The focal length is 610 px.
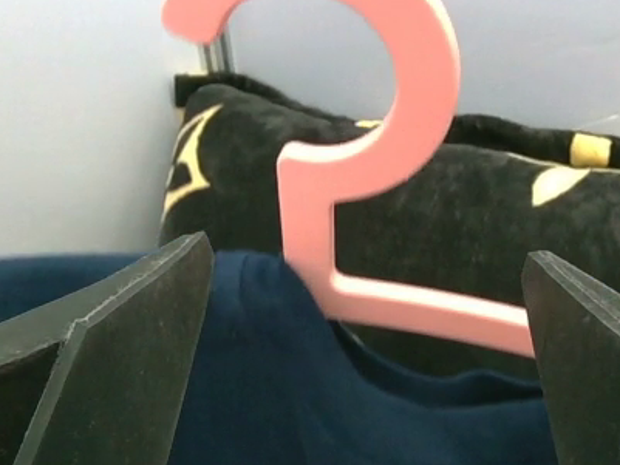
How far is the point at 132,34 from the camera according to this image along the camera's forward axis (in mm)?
658

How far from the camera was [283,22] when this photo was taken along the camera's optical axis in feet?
2.269

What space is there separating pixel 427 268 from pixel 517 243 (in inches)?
2.80

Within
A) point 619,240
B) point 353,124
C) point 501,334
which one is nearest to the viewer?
point 501,334

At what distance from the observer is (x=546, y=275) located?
0.410 ft

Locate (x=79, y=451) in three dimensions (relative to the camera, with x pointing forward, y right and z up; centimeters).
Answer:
(9.1, -3.2, -3.1)

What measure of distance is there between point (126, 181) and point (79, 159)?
2.71 inches

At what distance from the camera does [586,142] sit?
0.498 metres

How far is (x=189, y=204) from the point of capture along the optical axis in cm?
60.7

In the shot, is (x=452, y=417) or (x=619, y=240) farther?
(x=619, y=240)

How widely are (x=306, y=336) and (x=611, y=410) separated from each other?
0.112 m

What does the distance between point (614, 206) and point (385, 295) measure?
1.053ft

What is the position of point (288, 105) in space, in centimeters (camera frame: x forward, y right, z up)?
(71.1, -2.5, 15.0)

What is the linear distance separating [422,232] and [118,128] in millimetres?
377

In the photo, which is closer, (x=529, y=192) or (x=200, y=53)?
(x=529, y=192)

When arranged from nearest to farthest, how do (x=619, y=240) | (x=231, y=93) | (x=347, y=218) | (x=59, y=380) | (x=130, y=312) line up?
1. (x=59, y=380)
2. (x=130, y=312)
3. (x=619, y=240)
4. (x=347, y=218)
5. (x=231, y=93)

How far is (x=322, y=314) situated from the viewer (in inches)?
7.95

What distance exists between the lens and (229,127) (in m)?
0.627

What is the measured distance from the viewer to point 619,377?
90mm

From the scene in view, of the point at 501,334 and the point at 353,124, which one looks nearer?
the point at 501,334

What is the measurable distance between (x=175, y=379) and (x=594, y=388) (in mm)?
82

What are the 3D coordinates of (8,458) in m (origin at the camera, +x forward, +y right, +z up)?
(0.074, -0.034, -0.025)

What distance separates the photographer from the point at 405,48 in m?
0.137
